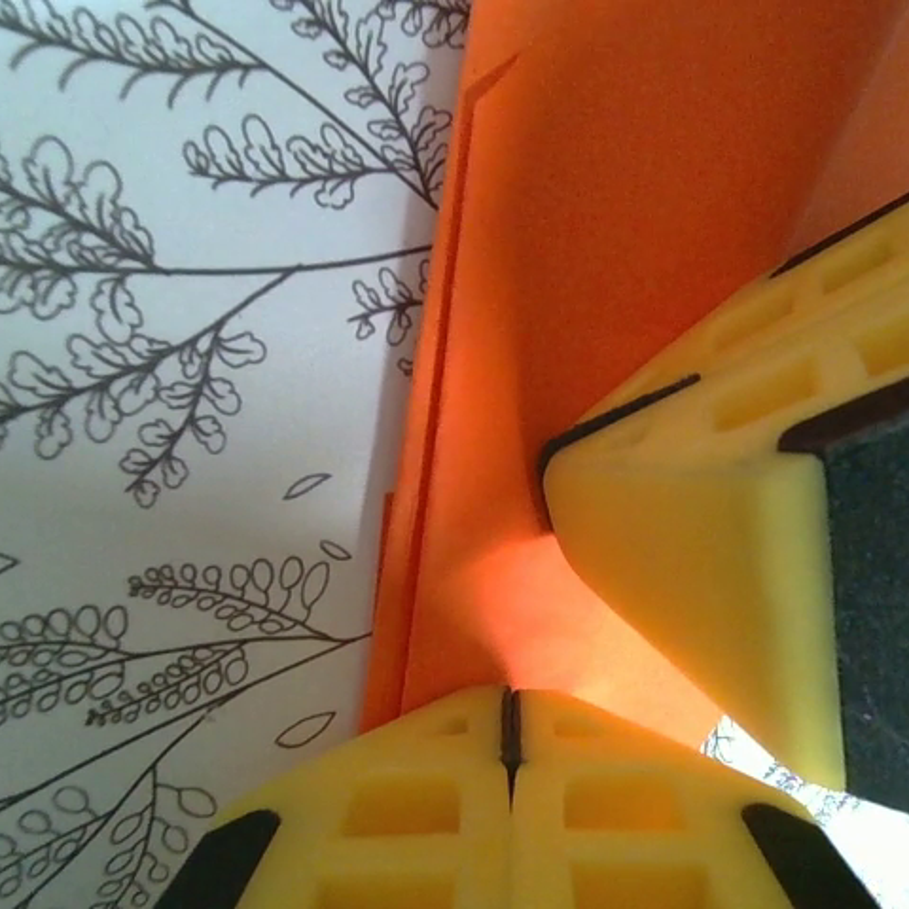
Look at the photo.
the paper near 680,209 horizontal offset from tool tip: Right: 2.1cm
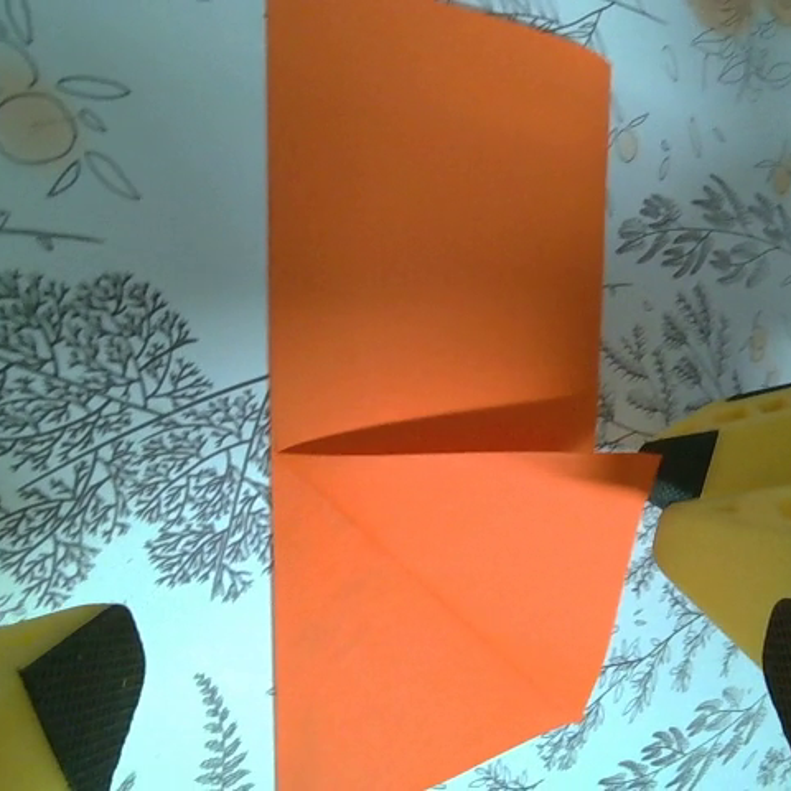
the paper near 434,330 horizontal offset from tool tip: Left: 0.3cm
